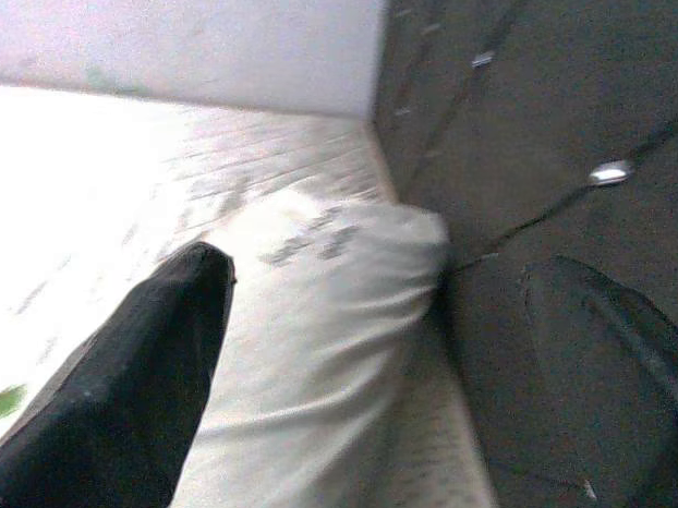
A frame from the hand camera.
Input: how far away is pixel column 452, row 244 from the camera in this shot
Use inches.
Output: about 24.6 inches
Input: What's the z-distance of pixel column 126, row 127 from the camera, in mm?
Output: about 1181 millimetres
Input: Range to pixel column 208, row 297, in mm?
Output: about 83 millimetres
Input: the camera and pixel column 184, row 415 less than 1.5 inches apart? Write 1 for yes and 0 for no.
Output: 0
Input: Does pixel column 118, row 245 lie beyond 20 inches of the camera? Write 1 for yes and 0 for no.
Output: 1
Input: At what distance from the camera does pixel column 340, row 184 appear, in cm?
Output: about 104.0 centimetres
